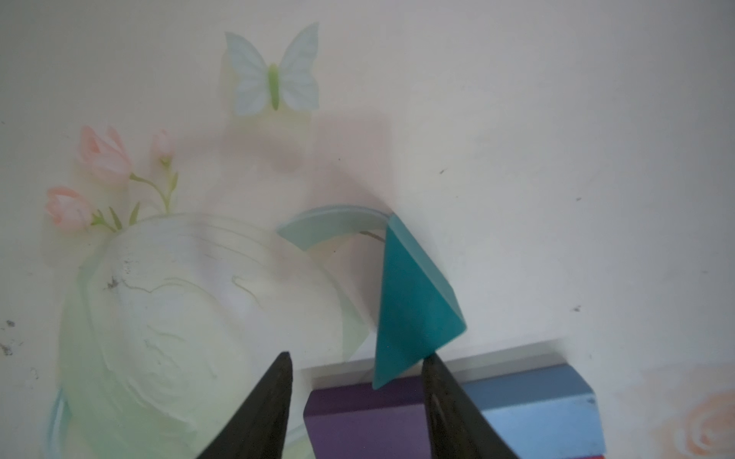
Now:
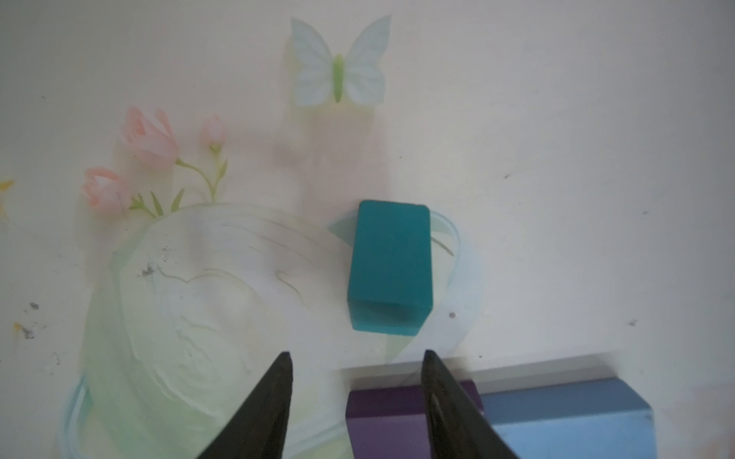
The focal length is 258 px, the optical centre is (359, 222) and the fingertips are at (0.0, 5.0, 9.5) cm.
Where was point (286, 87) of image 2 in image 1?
[226, 98]
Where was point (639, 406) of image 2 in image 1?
[583, 391]
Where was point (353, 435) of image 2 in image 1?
[311, 434]
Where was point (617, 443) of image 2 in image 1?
[564, 428]
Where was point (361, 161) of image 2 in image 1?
[303, 166]
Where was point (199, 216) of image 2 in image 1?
[156, 228]
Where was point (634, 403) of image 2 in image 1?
[579, 388]
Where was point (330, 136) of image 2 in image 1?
[271, 143]
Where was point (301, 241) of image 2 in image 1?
[254, 246]
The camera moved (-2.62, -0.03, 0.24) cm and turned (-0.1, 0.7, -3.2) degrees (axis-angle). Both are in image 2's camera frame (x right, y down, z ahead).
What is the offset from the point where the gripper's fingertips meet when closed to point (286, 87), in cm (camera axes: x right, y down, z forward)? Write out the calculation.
In image 1: (226, 98)
Lens distortion: small
Without the rotation = (226, 98) rotated by (0.1, -0.7, 3.2) degrees = (229, 89)
Shift in x = 229 − 286 = -57 px
Pixels from centre = 229 − 359 = -130 px
Depth = (focal length × move right − pixels from centre × move ahead) ÷ shift = (258 × (-2.62) − (-130) × 0.24) ÷ (-57) = (-675.96 − (-31.2)) ÷ (-57) = -644.76 ÷ (-57) = 11.3 cm
Right of the camera ≈ -3.2 cm
Down from the camera ≈ -5.5 cm
From the fingertips = (right, down, depth) − fingertips = (-3.2, -5.5, 11.3) − (0.0, 5.0, 9.5) = (-3.2, -10.5, 1.8) cm
Would the fingertips close on that exact spot? no
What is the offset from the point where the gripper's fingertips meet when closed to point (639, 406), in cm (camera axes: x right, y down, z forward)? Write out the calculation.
In image 1: (583, 391)
Lens distortion: small
Without the rotation = (583, 391) rotated by (0.1, -0.7, 3.2) degrees = (568, 401)
Shift in x = 568 − 639 = -71 px
Pixels from centre = 568 − 359 = 209 px
Depth = (focal length × move right − pixels from centre × move ahead) ÷ shift = (258 × (-2.62) − 209 × 0.24) ÷ (-71) = (-675.96 − 50.16) ÷ (-71) = -726.12 ÷ (-71) = 10.2 cm
Right of the camera ≈ 11.1 cm
Down from the camera ≈ 6.9 cm
From the fingertips = (right, down, depth) − fingertips = (11.1, 6.9, 10.2) − (0.0, 5.0, 9.5) = (11.1, 1.9, 0.7) cm
Would the fingertips close on that exact spot? no
